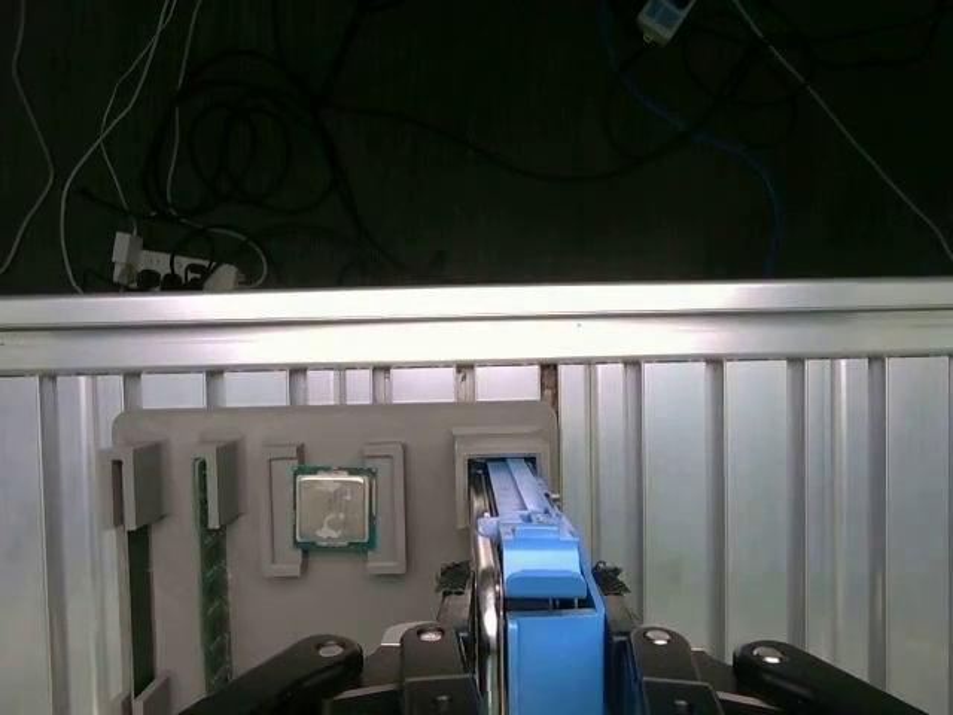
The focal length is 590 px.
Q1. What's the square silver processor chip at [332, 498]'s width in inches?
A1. 1.3 inches

